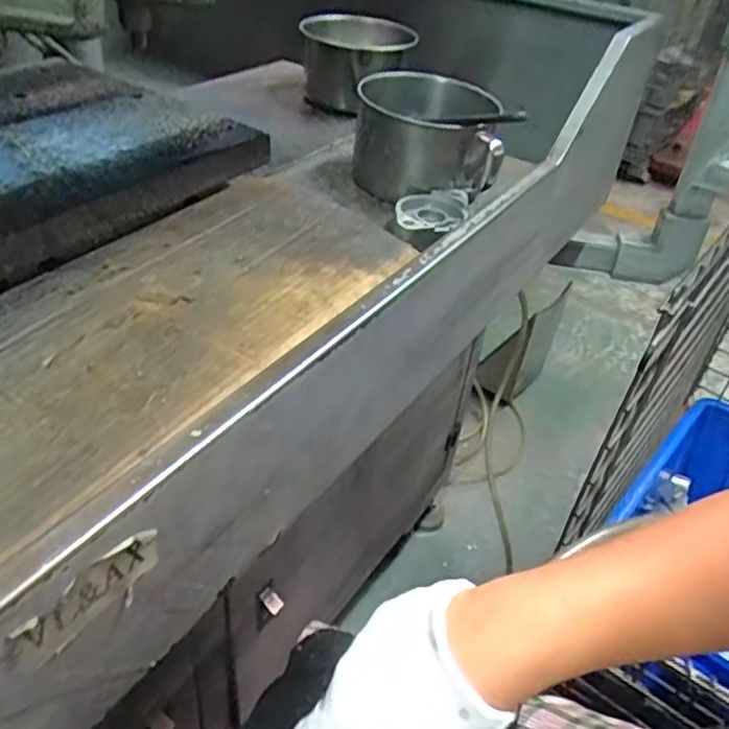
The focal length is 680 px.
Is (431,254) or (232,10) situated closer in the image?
(431,254)

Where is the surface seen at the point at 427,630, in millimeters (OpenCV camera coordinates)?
(30, 128, 328)

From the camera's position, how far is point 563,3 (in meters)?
0.871

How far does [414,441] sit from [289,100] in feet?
1.675

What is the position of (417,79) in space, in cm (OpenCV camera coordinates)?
(5.1, -27.5, 65.7)

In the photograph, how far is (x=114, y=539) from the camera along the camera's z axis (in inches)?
12.36

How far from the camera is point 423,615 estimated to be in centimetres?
34.0

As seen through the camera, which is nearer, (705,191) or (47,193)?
(47,193)

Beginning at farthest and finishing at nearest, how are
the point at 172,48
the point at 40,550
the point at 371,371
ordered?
the point at 172,48, the point at 371,371, the point at 40,550

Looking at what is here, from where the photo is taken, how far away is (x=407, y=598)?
0.361 m

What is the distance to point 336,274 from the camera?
504 millimetres

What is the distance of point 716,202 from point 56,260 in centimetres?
100.3

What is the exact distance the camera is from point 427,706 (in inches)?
12.14

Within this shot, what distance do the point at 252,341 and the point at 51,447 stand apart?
0.445 ft

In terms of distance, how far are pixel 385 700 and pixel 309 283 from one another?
28.1cm

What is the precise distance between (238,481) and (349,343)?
11.7 cm

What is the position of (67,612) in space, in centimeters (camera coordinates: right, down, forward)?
(-13.6, 11.3, 31.0)

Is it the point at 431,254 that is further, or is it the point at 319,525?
the point at 319,525

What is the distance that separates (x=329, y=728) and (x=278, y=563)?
450 millimetres

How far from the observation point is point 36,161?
0.530 m

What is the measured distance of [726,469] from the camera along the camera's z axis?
3.362ft

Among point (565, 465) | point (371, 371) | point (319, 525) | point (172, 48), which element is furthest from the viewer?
point (565, 465)

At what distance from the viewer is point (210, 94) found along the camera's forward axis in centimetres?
89.8
